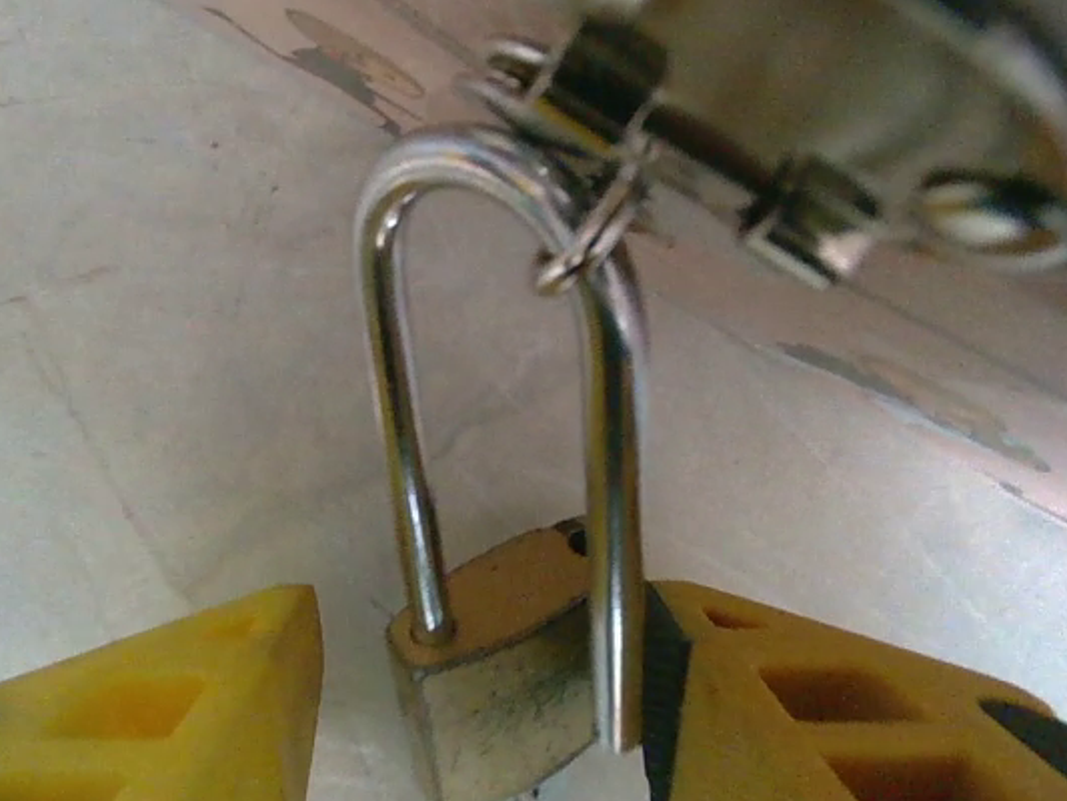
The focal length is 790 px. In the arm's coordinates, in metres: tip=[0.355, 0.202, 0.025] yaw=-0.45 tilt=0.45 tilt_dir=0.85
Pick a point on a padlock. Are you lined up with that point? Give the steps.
Padlock: at (485, 679)
Where the gripper would land: (477, 627)
Error right in the image ~ -0.001 m
Error up in the image ~ 0.000 m
Image right, in the arm's axes = (cos(yaw), sin(yaw)) = (cos(-0.45), sin(-0.45)) = (0.900, -0.435)
Image up, in the arm's axes = (-sin(yaw), cos(yaw)) = (0.435, 0.900)
Move = error right * image right + error up * image up = -0.001 * (0.900, -0.435) + 0.000 * (0.435, 0.900) = (-0.001, 0.000) m
Goal = tip + move = (0.355, 0.202) + (-0.001, 0.000) = (0.354, 0.202) m
Distance to move = sqrt((-0.001)**2 + 0.000**2) = 0.001 m
Lined up (within 0.02 m)? 0.001 < 0.02, so yes
